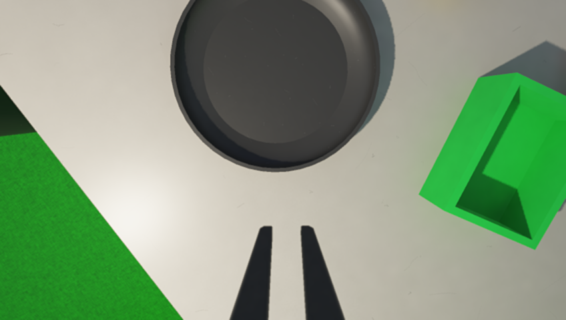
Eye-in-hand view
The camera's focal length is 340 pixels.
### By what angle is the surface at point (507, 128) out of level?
About 0°.

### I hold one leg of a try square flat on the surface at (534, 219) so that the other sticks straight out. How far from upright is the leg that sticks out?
About 90°.

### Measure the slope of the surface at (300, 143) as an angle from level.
About 23°.

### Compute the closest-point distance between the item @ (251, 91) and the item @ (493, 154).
About 10 centimeters.

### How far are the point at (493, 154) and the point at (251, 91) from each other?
About 28 centimeters.

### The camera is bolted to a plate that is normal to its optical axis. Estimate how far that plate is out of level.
About 9°.

